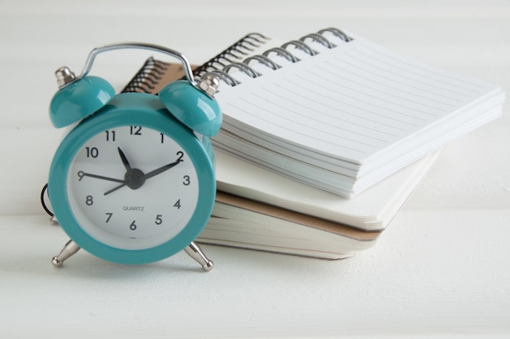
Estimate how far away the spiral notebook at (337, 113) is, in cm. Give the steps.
Endpoints: (207, 74), (504, 98)
Physical size ≈ 12.4 cm
Size in the image = √((504 - 207)² + (98 - 74)²) = 298 px
Focal length ≈ 1320 px
Depth = focal length · physical size / size in the image = 1320 · 12.4 / 298 = 54.9 cm
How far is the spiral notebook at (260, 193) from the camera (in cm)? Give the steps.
Endpoints: (130, 78), (376, 242)
Physical size ≈ 11.4 cm
Size in the image = √((376 - 130)² + (242 - 78)²) = 296 px
Depth = focal length · physical size / size in the image = 1320 · 11.4 / 296 = 50.8 cm
